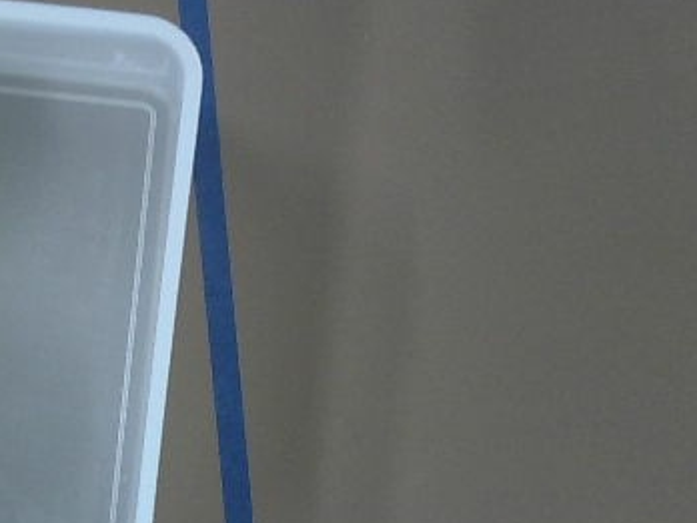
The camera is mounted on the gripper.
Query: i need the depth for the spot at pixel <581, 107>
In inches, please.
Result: around 13.2 in
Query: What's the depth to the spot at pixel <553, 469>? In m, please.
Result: around 0.347 m
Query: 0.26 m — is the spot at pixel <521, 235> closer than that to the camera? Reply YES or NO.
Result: NO
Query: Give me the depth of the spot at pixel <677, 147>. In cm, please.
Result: around 34.2 cm
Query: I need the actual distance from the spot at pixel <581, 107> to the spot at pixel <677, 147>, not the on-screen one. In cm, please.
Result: around 3.8 cm
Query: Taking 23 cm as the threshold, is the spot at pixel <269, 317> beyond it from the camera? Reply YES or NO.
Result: YES
